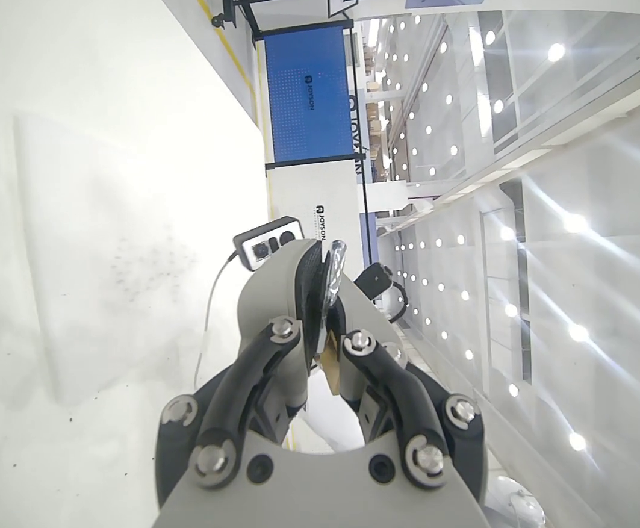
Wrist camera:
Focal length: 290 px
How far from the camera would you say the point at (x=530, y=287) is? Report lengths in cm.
Roughly 466.0 centimeters from the viewpoint.

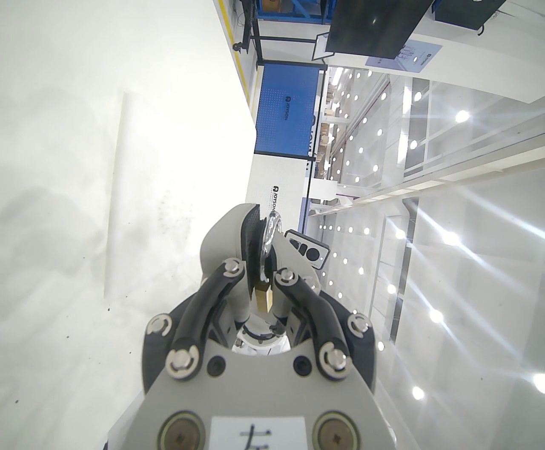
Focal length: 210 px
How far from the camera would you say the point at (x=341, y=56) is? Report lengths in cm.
Roughly 317.4 centimeters from the viewpoint.

